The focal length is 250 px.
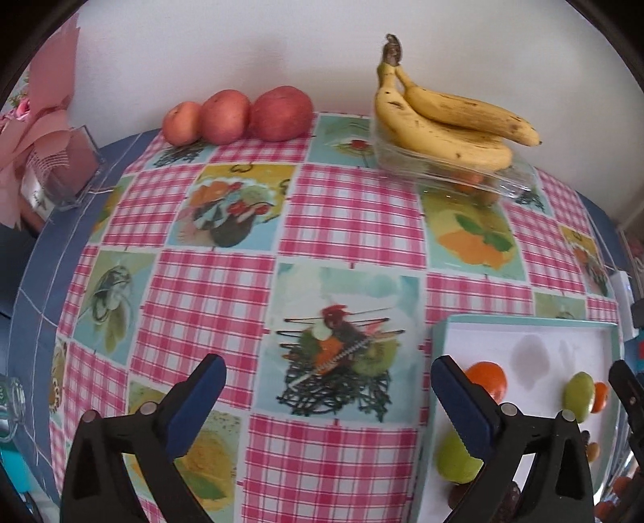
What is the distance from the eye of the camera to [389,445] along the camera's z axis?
146mm

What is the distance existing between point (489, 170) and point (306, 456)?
298 mm

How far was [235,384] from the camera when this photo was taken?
0.164m

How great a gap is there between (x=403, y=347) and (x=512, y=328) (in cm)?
10.4

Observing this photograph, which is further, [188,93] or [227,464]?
[188,93]

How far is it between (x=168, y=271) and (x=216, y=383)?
0.156 meters

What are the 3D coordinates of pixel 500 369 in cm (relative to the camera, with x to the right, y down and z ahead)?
(12.3, 6.1, 13.6)

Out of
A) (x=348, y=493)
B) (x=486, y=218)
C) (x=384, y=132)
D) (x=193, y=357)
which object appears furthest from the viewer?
(x=486, y=218)

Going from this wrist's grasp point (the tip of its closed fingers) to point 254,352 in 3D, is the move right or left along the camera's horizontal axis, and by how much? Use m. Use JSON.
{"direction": "left", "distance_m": 0.053}

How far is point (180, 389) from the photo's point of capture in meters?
0.072

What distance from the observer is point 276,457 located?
143mm

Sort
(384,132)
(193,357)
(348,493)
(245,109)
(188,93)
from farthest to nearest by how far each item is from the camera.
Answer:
(188,93), (245,109), (384,132), (193,357), (348,493)

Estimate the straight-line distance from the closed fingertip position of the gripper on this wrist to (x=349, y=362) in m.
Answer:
0.049

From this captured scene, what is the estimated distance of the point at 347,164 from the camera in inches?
9.91

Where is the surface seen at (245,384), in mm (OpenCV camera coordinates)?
(-59, 75, 164)

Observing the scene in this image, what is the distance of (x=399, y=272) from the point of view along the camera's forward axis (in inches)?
7.61

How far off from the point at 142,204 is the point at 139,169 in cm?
9.6

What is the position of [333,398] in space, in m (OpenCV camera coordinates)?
(0.005, 0.081, 0.161)

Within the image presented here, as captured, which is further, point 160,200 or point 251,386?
point 160,200

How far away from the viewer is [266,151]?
264 millimetres

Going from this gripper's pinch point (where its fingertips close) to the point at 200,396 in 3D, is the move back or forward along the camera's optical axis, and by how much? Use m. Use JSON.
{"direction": "back", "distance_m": 0.052}

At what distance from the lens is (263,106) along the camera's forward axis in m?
0.226

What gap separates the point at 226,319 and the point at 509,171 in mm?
315

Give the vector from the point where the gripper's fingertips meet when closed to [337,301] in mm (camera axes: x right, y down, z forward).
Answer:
(9, -21, 57)

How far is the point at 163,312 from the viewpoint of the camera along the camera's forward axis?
0.183 meters

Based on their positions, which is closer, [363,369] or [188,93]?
[363,369]

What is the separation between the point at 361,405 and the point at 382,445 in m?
0.036
